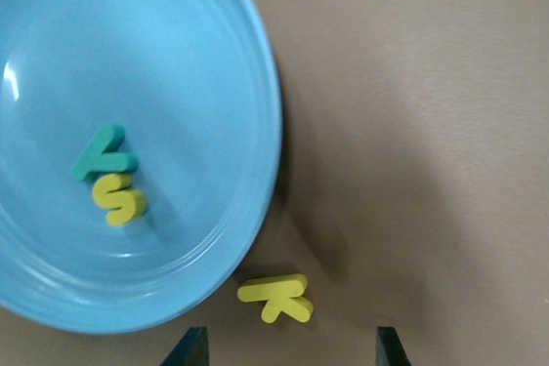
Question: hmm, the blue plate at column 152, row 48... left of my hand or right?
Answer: left

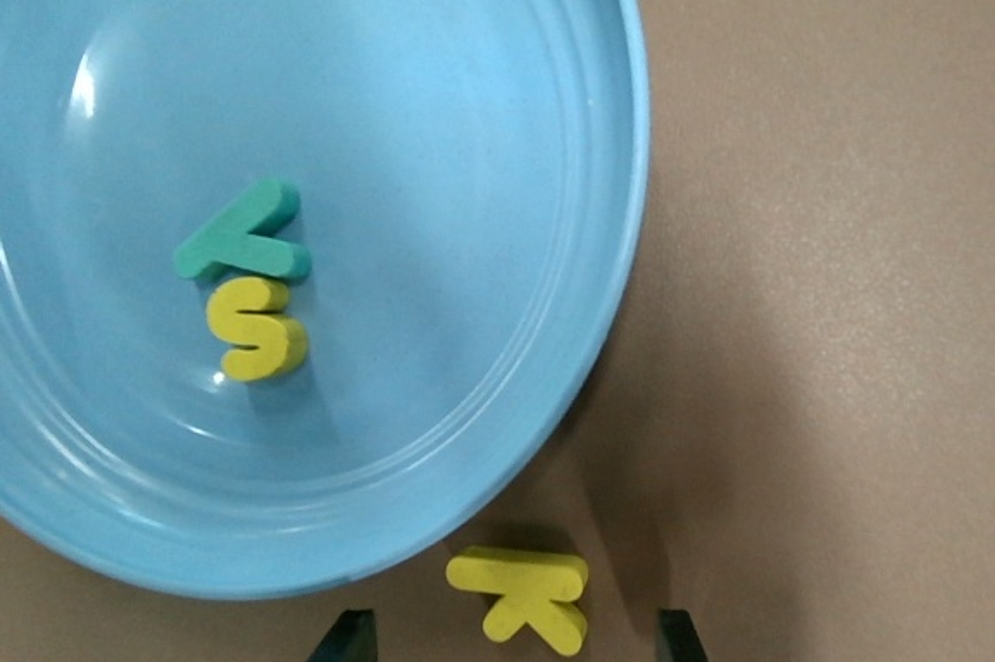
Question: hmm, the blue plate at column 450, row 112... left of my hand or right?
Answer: left

